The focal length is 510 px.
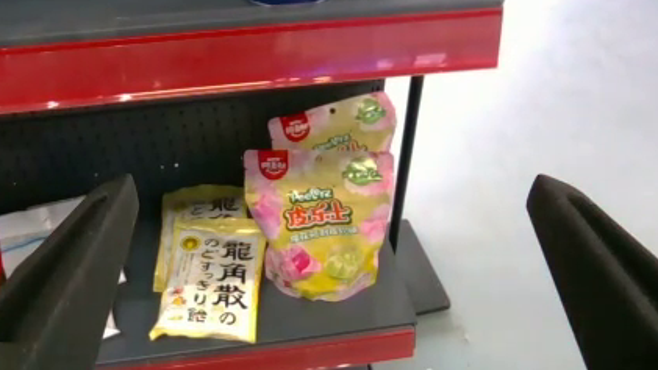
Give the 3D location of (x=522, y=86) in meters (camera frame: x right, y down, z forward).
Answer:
(0.695, -0.350, 1.935)

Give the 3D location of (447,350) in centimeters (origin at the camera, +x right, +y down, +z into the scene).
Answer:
(27.5, 38.6, 120.2)

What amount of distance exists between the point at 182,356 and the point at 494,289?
936 millimetres

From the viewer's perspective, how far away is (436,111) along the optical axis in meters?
1.816

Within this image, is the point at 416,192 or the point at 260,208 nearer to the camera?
the point at 260,208

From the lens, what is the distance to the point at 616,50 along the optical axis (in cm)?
213.1

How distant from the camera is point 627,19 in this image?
2303 millimetres

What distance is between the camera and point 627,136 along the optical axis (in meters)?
1.794

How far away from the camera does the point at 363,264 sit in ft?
2.180

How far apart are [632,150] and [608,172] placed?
0.500 ft

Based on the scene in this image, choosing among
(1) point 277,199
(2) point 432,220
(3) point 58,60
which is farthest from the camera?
(2) point 432,220

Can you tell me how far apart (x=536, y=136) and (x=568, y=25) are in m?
0.747

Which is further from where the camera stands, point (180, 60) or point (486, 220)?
point (486, 220)

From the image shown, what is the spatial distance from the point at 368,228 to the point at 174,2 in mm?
360

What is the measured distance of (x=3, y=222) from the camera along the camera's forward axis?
2.224 ft

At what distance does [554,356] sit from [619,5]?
1803 mm

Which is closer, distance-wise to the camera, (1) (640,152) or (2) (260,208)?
(2) (260,208)

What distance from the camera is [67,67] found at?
322 mm

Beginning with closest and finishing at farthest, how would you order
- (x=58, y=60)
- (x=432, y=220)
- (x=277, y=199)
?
(x=58, y=60) < (x=277, y=199) < (x=432, y=220)

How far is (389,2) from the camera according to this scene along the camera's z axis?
1.170ft

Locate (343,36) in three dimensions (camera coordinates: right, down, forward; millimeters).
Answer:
(9, -98, 350)

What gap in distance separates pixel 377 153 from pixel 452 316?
0.794 meters

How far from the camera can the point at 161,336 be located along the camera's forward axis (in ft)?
2.069
